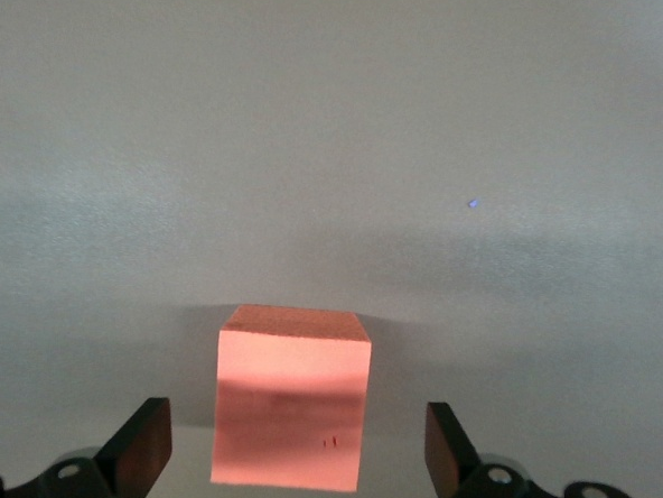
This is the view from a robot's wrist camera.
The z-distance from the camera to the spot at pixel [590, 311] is 23.9 cm.
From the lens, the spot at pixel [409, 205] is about 23.1 cm away.
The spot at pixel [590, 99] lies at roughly 23.5 cm from the camera.
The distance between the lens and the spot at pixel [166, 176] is 22.4 cm.
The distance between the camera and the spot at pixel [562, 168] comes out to 23.6 cm.
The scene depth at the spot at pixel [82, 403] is 22.4 cm.
